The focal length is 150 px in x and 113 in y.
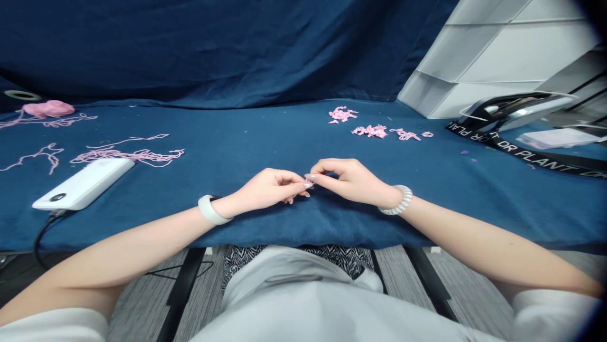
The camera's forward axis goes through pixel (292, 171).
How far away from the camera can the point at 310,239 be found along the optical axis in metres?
0.221

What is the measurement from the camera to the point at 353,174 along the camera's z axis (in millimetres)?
192

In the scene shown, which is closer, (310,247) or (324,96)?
(310,247)

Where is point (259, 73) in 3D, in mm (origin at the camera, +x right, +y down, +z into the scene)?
(-108, -429, 495)

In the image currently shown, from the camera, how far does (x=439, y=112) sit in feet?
1.528

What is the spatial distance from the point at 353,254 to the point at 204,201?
15.86 inches

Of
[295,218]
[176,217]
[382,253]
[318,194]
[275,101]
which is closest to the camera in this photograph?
[176,217]

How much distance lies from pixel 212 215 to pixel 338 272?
0.297 metres

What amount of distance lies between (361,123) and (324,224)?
1.426ft

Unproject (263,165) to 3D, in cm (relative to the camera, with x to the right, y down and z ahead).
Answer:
(-6.3, -1.5, 33.9)

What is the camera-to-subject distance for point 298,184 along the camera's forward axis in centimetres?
22.1

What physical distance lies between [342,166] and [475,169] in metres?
0.352

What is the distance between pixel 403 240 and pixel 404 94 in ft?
2.305

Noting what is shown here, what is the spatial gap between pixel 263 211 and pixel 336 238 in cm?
12.5

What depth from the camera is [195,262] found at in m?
0.316

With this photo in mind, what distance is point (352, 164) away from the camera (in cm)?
19.4

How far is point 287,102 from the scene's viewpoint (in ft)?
2.068

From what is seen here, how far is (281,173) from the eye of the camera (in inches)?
8.80

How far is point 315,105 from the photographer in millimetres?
603

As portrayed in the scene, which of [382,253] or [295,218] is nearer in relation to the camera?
[295,218]

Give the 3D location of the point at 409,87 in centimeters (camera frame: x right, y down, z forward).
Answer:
(43.8, -41.3, 55.6)

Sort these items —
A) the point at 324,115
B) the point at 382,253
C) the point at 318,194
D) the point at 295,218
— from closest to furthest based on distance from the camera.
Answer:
the point at 295,218 < the point at 318,194 < the point at 324,115 < the point at 382,253
